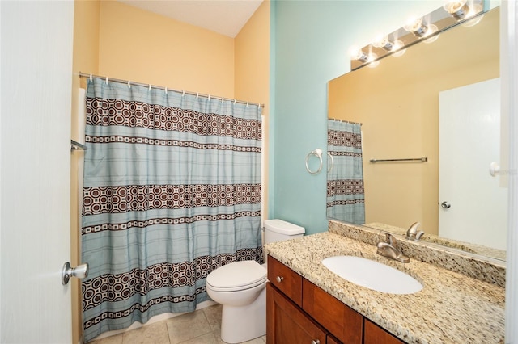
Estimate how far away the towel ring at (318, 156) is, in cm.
158.7
